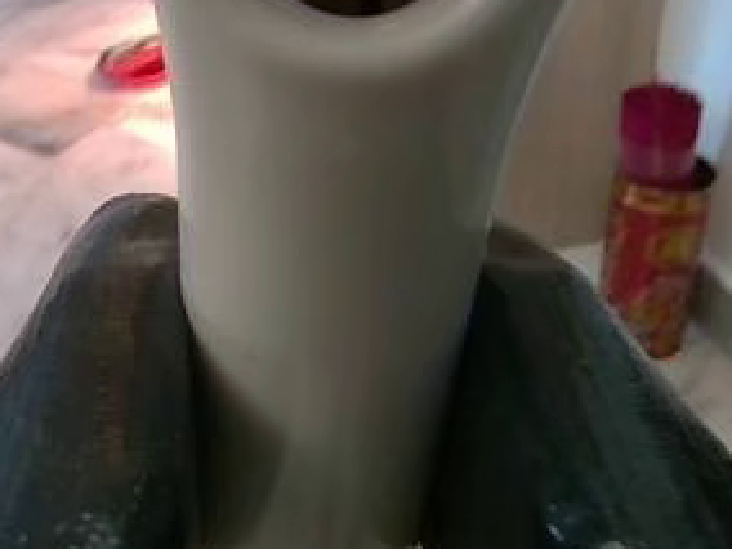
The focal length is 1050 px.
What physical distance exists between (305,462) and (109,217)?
1.15 inches

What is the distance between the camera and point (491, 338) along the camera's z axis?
0.081 metres

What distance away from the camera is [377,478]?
8.1cm

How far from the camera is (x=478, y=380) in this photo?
0.081 meters

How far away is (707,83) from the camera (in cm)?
115.0

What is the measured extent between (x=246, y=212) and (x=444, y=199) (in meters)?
0.012

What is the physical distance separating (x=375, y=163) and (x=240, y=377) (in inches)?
0.76

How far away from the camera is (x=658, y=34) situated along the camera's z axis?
1.215m

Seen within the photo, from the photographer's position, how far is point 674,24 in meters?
1.184

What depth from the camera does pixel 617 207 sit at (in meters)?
1.121

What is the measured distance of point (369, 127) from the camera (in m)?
0.060

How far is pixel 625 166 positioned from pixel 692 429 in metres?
1.055

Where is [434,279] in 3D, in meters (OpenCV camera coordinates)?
(0.004, 0.000, 0.070)

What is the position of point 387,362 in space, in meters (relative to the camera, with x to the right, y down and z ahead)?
(0.001, 0.006, 0.072)

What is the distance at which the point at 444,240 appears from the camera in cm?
6.9

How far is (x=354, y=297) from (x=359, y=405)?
0.033 ft

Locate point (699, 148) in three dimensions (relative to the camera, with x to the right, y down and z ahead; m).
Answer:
(0.359, -0.139, 1.186)
